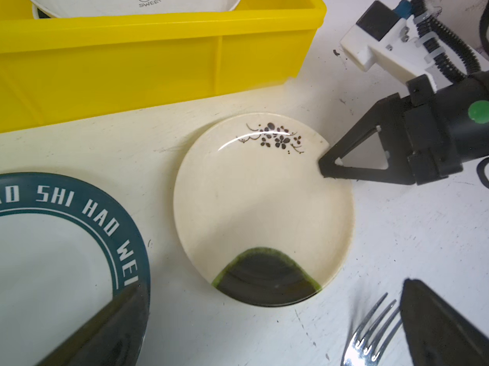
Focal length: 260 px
Sliding the round cream glossy plate at pixel (264, 219) over to the yellow bin at pixel (6, 71) would move it in the image in this vertical direction: up.
The photo shows the round cream glossy plate at pixel (264, 219), relative to the yellow bin at pixel (6, 71), on the right.
